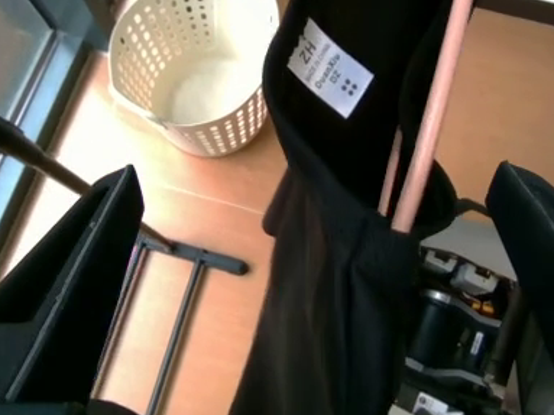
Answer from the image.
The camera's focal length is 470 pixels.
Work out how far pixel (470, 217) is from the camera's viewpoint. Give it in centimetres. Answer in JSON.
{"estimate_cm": 113}
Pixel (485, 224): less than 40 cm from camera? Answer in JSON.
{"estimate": false}
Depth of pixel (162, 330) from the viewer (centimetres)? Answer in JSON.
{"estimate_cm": 125}
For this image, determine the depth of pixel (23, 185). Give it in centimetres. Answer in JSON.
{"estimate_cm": 132}
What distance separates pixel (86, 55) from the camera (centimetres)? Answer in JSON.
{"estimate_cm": 143}
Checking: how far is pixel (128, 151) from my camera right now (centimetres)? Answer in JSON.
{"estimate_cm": 138}
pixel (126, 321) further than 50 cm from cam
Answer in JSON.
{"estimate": true}
